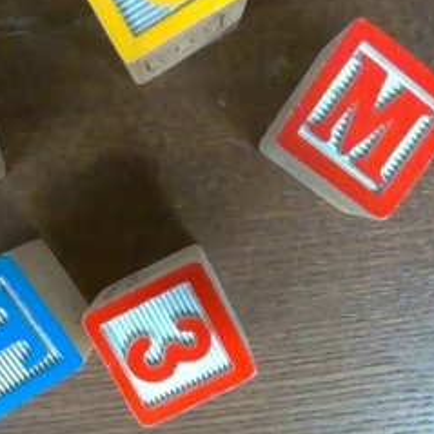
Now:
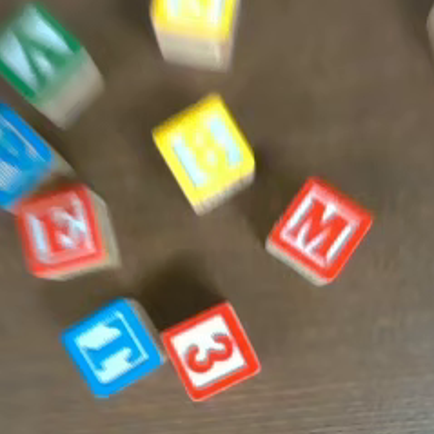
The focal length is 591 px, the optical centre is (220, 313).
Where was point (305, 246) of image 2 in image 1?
[343, 150]
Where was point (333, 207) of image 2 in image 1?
[398, 81]
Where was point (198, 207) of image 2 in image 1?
[138, 69]
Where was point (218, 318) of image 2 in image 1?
[184, 285]
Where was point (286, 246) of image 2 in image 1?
[305, 149]
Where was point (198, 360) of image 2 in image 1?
[150, 360]
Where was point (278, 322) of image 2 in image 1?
[279, 274]
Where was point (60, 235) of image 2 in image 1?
out of view
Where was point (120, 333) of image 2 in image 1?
[7, 314]
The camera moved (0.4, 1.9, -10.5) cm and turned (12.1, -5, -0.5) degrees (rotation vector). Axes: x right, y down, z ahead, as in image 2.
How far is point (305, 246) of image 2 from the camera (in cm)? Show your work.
In image 1: (343, 150)
Lens distortion: small
Corrected for the turn = (343, 150) rotated by (-12.1, 5, 0.5) degrees = (394, 278)
Parallax in x = 394 − 305 = 89 px
Pixels from centre = 394 − 220 = 174 px
Depth = (focal length × move right − pixels from centre × move ahead) ÷ parallax = (591 × 0.4 − 174 × (-10.5)) ÷ 89 = (236.4 − (-1827)) ÷ 89 = 2063.4 ÷ 89 = 23.2 cm
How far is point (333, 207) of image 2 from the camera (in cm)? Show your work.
In image 1: (398, 81)
Lens distortion: small
Corrected for the turn = (398, 81) rotated by (-12.1, 5, 0.5) degrees = (445, 213)
Parallax in x = 445 − 333 = 112 px
Pixels from centre = 445 − 220 = 225 px
Depth = (focal length × move right − pixels from centre × move ahead) ÷ parallax = (591 × 0.4 − 225 × (-10.5)) ÷ 112 = (236.4 − (-2362.5)) ÷ 112 = 2598.9 ÷ 112 = 23.2 cm
